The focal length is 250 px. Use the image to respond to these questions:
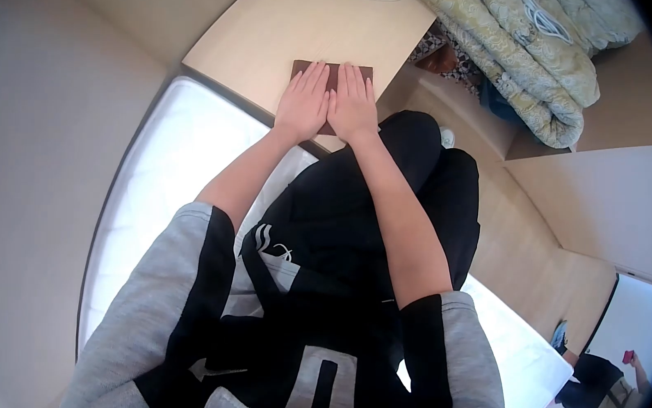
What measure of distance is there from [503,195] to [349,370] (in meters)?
1.179

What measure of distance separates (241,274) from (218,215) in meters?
0.170

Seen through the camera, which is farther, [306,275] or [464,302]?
[306,275]

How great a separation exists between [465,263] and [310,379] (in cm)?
40.0

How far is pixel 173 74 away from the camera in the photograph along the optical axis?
433mm

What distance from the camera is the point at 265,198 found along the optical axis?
1.501 feet

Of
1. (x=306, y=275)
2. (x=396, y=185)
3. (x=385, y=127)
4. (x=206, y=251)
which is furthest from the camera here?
(x=385, y=127)

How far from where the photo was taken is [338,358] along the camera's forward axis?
0.210 meters

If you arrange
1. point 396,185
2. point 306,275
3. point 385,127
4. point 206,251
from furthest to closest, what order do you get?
point 385,127 > point 306,275 > point 396,185 > point 206,251

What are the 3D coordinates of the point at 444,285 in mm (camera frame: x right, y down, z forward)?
(120, 80, 225)

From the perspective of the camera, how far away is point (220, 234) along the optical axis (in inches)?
8.85

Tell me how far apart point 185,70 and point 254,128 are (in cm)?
23.5

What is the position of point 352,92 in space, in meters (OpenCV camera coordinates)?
(0.050, -0.200, 0.421)

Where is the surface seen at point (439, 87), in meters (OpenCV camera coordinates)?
(0.480, -0.482, 0.895)

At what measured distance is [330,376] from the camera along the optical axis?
19.5cm

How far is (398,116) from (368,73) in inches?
4.04

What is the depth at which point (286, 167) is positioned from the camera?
0.461 m

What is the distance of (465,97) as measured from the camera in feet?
2.938

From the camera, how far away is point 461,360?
0.518 ft

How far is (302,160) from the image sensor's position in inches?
17.83

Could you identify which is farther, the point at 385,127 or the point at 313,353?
the point at 385,127

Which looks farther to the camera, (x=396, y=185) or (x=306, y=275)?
(x=306, y=275)

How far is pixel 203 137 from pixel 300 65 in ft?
0.762
